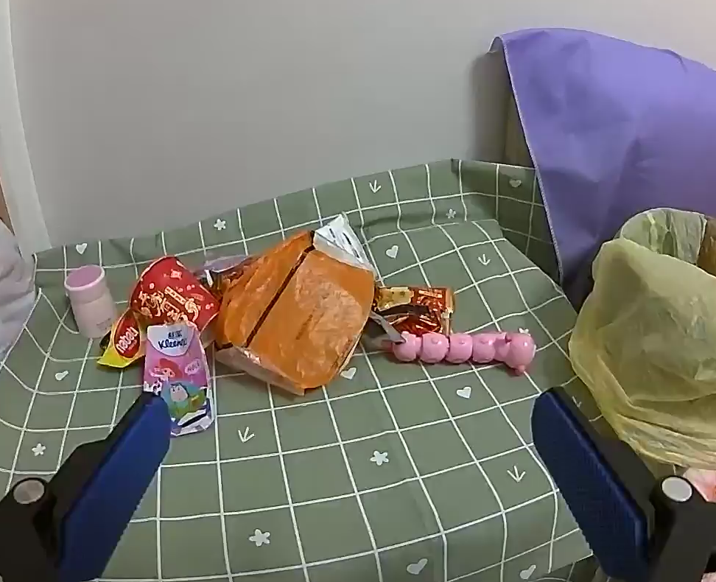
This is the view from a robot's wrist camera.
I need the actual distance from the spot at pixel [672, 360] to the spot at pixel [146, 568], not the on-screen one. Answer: 40.5 centimeters.
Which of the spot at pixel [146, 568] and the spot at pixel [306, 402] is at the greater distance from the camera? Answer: The spot at pixel [306, 402].
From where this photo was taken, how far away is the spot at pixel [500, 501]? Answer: 29.5 centimeters.
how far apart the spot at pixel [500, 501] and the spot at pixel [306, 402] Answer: 18.2 centimeters.
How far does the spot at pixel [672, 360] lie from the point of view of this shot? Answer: 28.3 centimeters.
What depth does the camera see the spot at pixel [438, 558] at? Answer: 27.3 centimeters.
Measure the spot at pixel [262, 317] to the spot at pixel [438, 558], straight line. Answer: 24.8 centimeters.
